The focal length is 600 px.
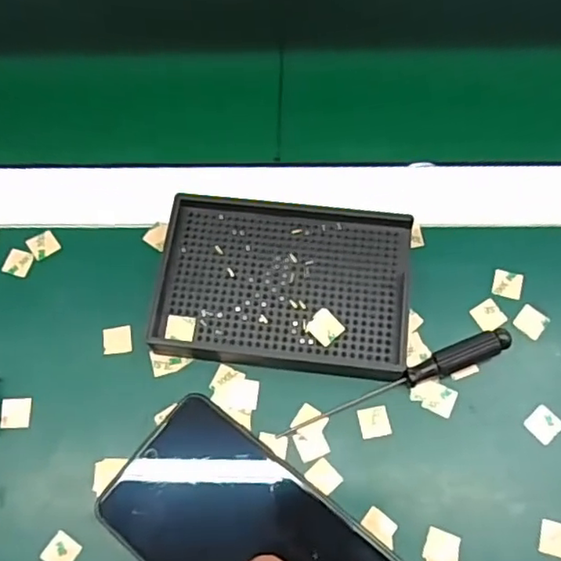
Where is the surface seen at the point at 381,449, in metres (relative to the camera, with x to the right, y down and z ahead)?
(0.053, 0.088, 0.313)

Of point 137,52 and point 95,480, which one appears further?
point 137,52

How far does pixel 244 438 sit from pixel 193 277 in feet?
0.302

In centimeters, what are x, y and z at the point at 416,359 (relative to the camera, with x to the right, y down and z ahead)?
(7.4, 4.3, 32.8)

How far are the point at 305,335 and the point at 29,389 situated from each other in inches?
6.10

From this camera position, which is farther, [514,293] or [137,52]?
[137,52]

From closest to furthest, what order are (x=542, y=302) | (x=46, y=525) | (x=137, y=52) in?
(x=46, y=525) < (x=542, y=302) < (x=137, y=52)

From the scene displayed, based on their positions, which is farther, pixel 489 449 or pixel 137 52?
pixel 137 52

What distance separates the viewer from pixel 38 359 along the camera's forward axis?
34.1 cm

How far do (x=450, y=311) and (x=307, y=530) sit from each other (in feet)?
0.461

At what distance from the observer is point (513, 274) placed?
1.129ft

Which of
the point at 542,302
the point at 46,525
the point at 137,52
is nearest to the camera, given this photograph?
the point at 46,525

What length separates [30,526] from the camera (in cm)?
30.5

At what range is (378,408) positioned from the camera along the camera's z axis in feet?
1.049

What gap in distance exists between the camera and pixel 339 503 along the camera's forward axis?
11.87 inches

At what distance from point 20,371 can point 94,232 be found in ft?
0.302

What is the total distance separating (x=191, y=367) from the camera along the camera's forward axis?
335 millimetres

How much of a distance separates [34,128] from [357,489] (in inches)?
32.68

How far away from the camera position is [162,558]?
0.950 ft

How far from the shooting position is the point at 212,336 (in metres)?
0.327

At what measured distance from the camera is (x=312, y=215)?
34.8 cm

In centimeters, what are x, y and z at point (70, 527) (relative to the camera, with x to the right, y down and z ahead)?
(-10.6, 12.5, 30.5)

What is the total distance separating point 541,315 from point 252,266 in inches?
6.40
